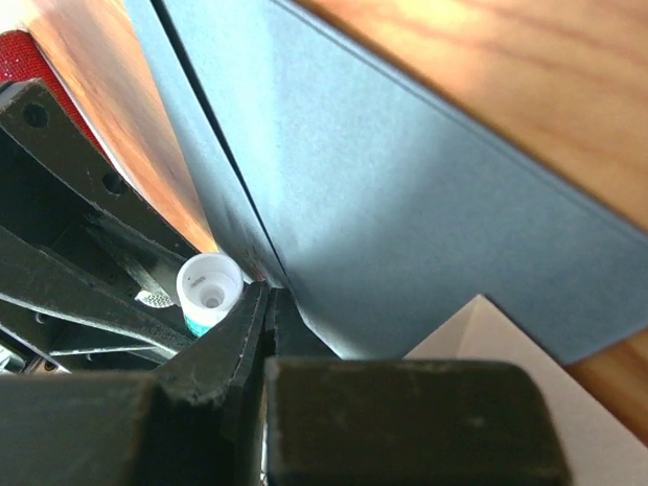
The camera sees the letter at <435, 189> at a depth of 5.6 cm.
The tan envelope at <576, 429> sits 5.8 cm from the camera.
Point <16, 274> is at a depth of 12.9 cm.
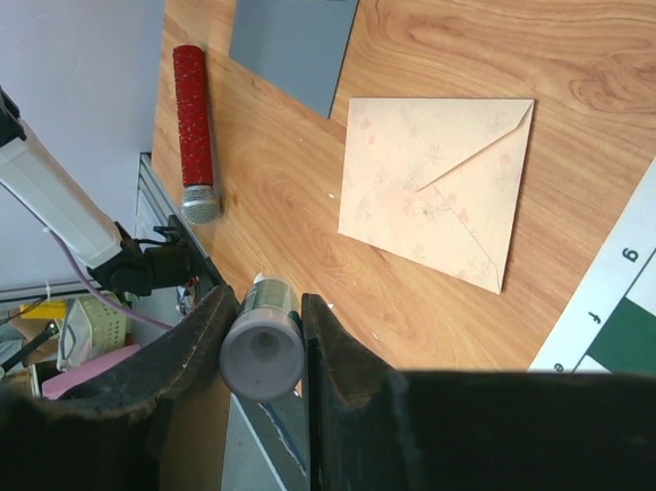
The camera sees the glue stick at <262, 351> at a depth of 11.1 cm.
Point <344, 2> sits 38.9 cm from the camera.
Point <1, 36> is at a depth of 68.8 cm.
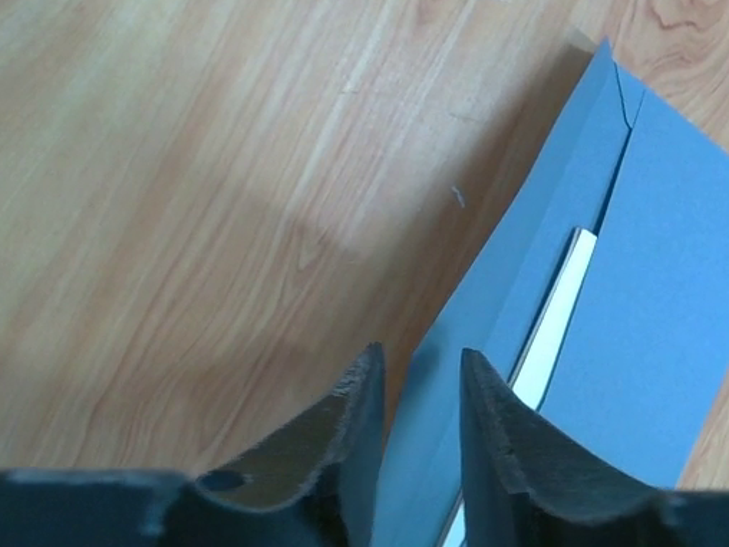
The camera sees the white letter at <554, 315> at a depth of 20.1 cm.
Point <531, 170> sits 19.0 cm from the camera.
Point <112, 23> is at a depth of 14.8 cm.
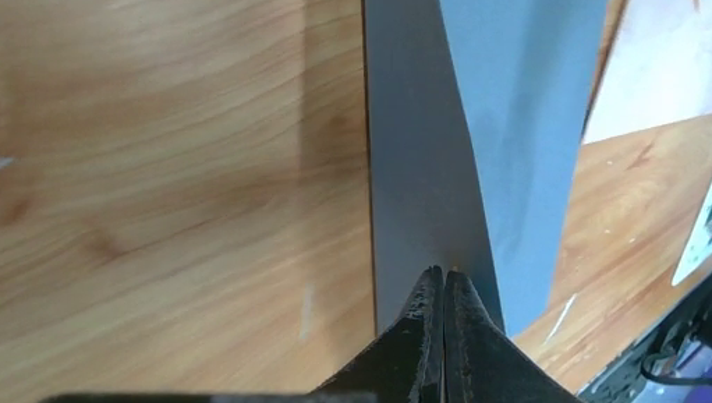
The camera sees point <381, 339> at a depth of 9.9 cm.
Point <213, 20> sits 12.3 cm from the camera.
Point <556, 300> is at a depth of 31.0 cm.
